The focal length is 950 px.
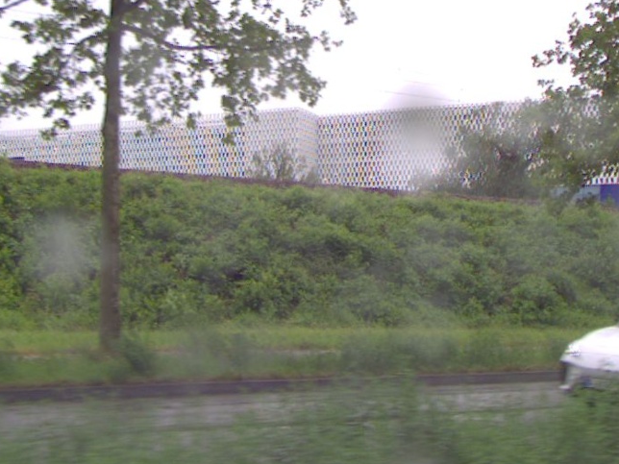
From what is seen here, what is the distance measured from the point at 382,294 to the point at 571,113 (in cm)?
1054

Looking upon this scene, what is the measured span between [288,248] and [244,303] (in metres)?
4.53

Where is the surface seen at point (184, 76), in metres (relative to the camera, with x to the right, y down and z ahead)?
(-2.28, -2.69, 17.17)

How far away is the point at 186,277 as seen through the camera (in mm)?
29613

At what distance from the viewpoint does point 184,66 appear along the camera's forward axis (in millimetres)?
16556

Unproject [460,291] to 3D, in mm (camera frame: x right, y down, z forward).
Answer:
(5492, 2123, 34662)

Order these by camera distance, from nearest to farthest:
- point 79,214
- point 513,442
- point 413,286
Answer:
point 513,442 < point 79,214 < point 413,286

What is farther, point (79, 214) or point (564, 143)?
point (79, 214)

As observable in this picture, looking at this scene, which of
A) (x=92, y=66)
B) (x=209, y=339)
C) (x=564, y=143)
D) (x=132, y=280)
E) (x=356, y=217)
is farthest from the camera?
(x=356, y=217)

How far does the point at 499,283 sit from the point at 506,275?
159 cm

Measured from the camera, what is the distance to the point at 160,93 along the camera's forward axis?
17.6 metres

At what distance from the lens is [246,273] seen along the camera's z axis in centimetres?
3064

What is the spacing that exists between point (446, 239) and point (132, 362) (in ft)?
87.2

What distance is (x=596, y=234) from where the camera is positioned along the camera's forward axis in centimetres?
4207

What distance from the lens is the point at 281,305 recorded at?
30.6 metres

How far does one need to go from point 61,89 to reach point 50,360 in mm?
6198

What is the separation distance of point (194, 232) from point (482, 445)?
27.5m

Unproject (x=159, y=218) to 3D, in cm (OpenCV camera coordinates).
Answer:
(-510, -43, 3181)

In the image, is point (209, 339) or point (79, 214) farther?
point (79, 214)

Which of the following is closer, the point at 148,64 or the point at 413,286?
the point at 148,64

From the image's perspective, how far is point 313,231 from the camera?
111 feet

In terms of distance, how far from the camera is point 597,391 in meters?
6.96

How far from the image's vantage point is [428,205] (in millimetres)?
40130
